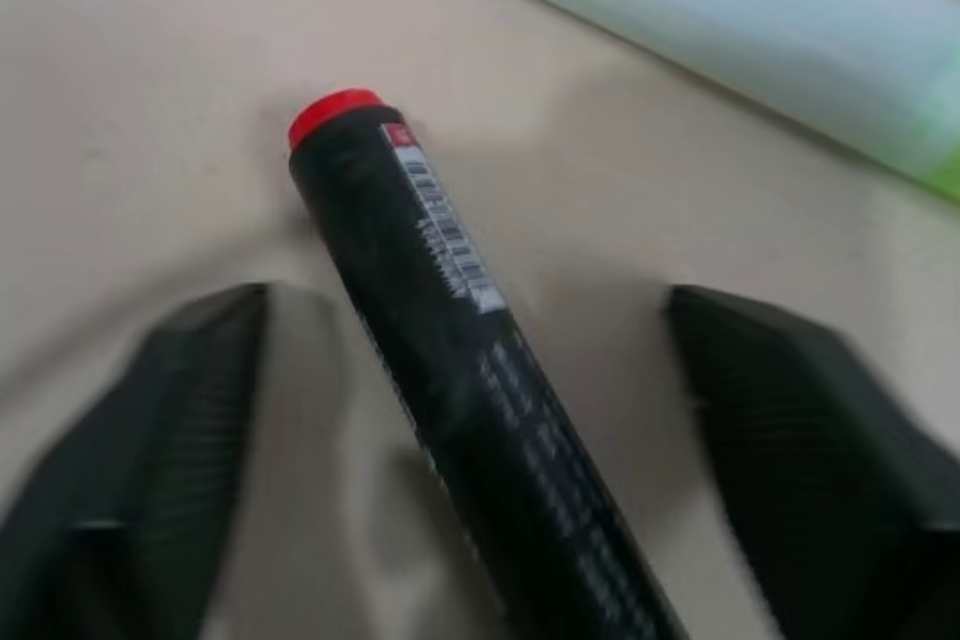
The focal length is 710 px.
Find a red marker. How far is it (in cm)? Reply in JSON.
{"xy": [463, 413], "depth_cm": 8.3}
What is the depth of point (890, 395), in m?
0.068
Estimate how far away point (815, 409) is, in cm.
6.9
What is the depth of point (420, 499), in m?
0.094
